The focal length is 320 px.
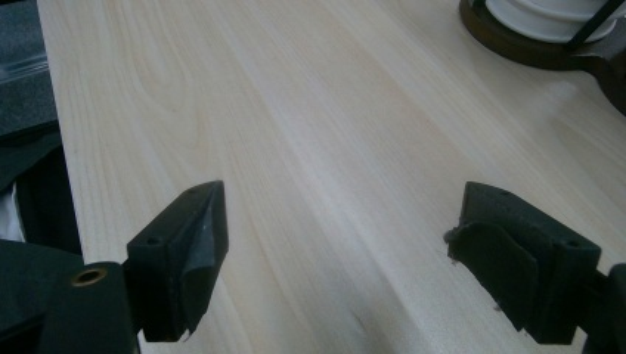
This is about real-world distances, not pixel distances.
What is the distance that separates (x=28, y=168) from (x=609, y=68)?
1.389 feet

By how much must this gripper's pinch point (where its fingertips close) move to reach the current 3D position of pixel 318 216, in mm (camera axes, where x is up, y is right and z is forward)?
(-12, -6, 43)

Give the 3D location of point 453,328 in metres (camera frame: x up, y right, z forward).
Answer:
(-0.062, 0.058, 0.131)

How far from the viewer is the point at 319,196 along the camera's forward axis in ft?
0.528

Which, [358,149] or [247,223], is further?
[358,149]

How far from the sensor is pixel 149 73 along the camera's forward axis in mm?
202

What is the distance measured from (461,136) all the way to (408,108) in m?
0.034

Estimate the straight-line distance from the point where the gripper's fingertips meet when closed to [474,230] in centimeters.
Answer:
4.4

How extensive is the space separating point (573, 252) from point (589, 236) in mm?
119

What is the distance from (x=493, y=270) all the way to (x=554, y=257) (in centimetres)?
1.8

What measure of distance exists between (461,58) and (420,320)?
0.564 feet

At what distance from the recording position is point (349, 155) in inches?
6.84

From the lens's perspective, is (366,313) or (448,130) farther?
(448,130)

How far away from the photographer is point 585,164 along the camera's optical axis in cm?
17.2

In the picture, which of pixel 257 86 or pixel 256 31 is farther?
pixel 256 31

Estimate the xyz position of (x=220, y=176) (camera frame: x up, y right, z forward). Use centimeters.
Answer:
(0.0, -4.7, 16.6)

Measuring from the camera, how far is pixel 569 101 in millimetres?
196

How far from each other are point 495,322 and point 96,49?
274 mm

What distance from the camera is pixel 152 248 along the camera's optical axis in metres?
0.063

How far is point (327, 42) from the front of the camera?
222 millimetres

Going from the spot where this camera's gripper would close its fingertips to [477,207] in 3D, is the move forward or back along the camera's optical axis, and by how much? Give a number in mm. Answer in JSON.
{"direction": "back", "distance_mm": 23}

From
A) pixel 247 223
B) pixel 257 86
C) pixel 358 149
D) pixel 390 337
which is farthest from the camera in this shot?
pixel 257 86

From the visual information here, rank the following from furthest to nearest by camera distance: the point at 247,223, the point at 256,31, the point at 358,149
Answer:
the point at 256,31 → the point at 358,149 → the point at 247,223

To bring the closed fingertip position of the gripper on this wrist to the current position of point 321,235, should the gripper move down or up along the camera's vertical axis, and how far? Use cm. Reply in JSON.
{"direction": "down", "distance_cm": 2.1}

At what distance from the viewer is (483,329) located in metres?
0.130

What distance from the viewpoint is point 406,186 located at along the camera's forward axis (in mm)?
164

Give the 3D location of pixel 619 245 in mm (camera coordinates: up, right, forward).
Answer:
(-32, 143, 149)
